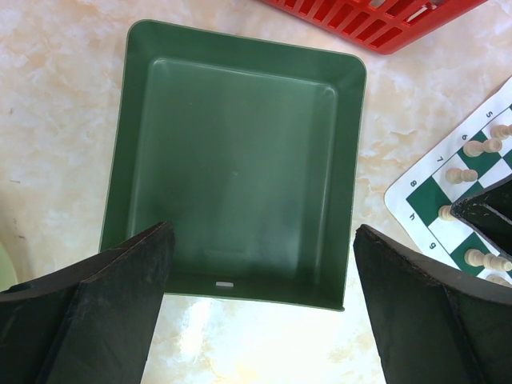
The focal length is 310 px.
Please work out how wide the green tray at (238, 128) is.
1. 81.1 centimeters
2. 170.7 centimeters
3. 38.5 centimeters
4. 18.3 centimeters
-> 4
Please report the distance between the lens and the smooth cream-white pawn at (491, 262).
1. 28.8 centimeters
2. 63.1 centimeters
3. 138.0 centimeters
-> 1
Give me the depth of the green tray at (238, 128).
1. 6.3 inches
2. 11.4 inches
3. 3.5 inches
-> 2
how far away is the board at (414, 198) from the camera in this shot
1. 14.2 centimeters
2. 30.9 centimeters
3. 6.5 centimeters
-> 2
